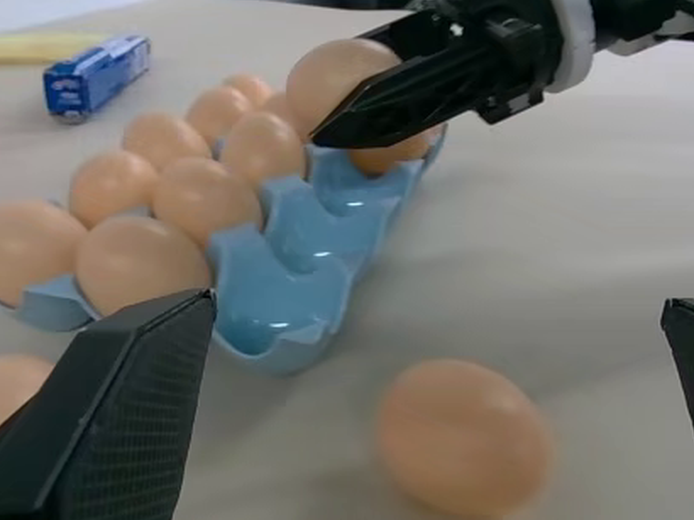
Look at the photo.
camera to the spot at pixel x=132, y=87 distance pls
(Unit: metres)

0.549

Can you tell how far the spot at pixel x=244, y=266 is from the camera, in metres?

0.242

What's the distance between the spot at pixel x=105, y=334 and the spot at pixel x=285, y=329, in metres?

0.153

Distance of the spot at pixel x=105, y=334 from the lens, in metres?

0.079

